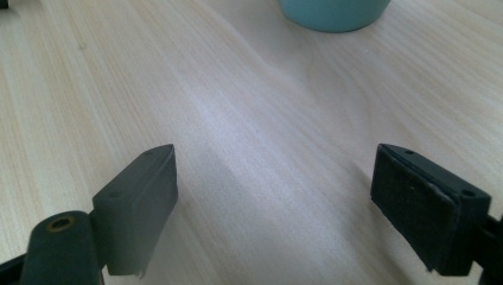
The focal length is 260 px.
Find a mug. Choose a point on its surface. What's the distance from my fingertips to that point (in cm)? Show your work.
Where the fingertips would meet: at (271, 162), depth: about 11.2 cm
Mug: at (333, 16), depth: about 13.7 cm
Forward = object depth - fingertip depth = 13.7 - 11.2 = 2.5 cm
Right of the fingertips: about 3.6 cm
Down from the fingertips: about -7.6 cm
Straight-line distance = sqrt(forward^2 + right^2 + down^2) = sqrt(2.5^2 + 3.6^2 + (-7.6)^2) = 8.8 cm
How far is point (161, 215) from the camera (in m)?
0.08
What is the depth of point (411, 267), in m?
0.09
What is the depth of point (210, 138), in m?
0.12
